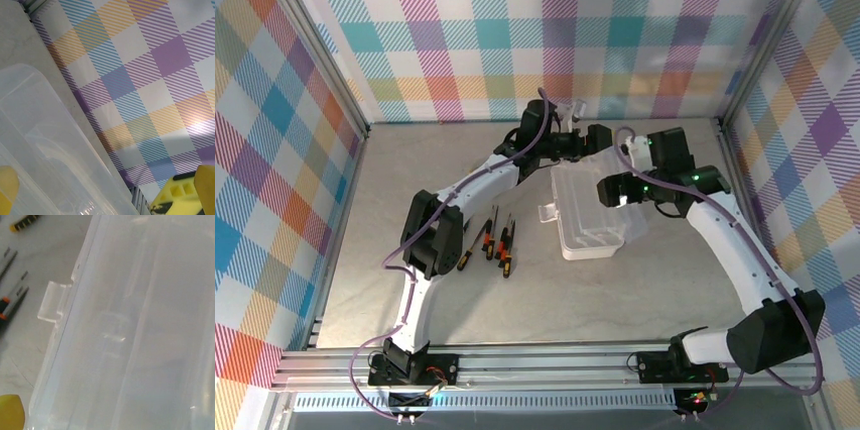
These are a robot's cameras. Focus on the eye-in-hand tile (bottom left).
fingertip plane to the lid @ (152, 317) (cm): 22.8
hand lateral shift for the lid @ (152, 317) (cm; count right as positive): 1.0
